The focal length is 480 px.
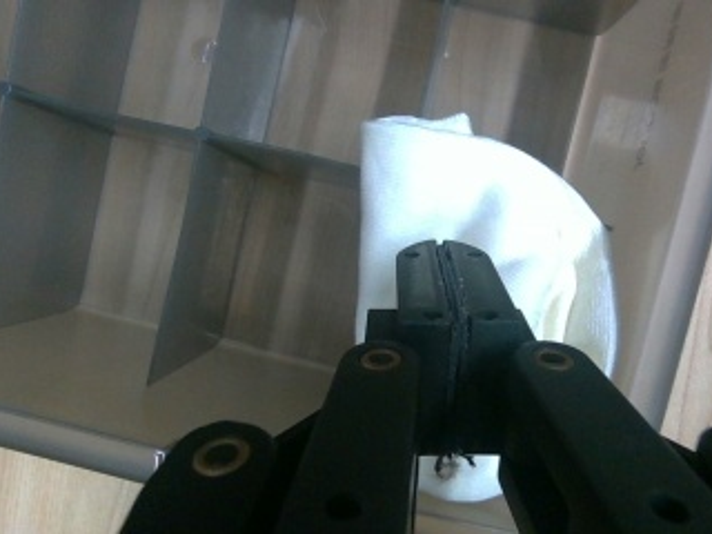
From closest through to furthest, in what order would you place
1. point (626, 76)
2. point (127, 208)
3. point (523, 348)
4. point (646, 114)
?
point (523, 348), point (646, 114), point (626, 76), point (127, 208)

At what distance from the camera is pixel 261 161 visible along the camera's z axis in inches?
6.64

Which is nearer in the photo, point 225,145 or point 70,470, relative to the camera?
point 225,145

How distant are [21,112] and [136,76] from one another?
5.2 cm

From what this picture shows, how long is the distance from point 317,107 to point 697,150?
0.424 ft

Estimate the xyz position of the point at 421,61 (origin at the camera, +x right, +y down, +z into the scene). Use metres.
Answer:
(0.025, -0.077, 0.180)

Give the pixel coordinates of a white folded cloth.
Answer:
(479, 210)

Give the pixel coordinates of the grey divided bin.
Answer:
[690,223]

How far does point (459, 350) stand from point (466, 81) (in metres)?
0.131

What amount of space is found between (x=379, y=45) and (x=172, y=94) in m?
0.082

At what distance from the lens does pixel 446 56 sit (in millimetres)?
178

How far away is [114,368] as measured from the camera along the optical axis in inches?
6.04

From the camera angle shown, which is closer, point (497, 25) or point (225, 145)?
point (225, 145)

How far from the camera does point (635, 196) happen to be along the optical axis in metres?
0.114

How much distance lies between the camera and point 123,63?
0.631 ft

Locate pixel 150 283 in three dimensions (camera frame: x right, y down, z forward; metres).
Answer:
(-0.080, 0.007, 0.196)

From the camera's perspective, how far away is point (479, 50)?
17.6 centimetres

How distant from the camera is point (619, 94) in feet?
0.470

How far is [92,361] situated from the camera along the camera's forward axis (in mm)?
155
